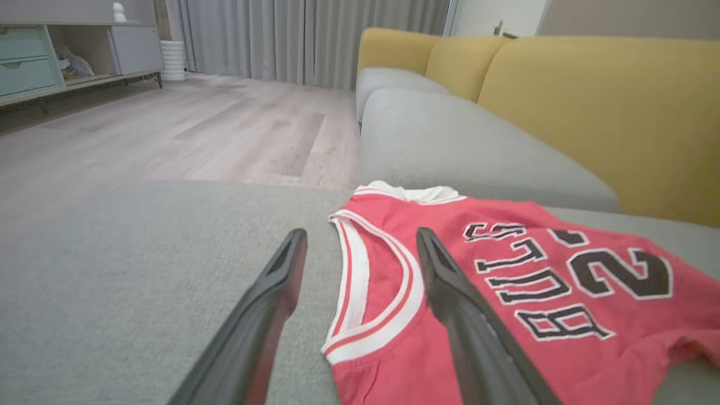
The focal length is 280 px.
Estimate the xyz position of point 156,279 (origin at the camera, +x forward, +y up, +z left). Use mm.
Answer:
(210, -50, 160)

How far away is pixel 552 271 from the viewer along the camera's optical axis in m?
0.226

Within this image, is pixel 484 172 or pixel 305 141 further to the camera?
pixel 305 141

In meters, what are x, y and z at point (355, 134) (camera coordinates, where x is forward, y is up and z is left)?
(1.852, 0.546, 0.032)

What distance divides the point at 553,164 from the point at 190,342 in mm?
753

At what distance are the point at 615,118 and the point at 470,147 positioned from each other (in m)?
0.421

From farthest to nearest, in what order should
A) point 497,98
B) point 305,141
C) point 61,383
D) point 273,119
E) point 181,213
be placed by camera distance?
point 273,119
point 305,141
point 497,98
point 181,213
point 61,383

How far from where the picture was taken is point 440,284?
0.268 ft

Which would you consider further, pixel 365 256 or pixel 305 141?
pixel 305 141

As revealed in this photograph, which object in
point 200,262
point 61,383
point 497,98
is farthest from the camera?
point 497,98

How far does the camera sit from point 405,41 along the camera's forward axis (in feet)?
7.809

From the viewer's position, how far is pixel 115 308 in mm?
185

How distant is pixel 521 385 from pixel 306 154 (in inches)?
57.80

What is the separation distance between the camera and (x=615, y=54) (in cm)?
72.7

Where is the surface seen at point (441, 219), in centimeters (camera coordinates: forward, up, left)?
(29.3, -0.5, -8.7)

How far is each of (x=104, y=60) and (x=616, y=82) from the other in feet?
9.150

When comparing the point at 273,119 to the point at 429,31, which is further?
the point at 429,31

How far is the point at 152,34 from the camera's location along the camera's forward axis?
6.861ft

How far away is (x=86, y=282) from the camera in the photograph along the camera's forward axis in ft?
0.669

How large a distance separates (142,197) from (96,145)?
140.5 centimetres

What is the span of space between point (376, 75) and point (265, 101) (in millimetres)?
1001

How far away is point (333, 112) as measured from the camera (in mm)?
2266

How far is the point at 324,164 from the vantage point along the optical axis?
4.494ft
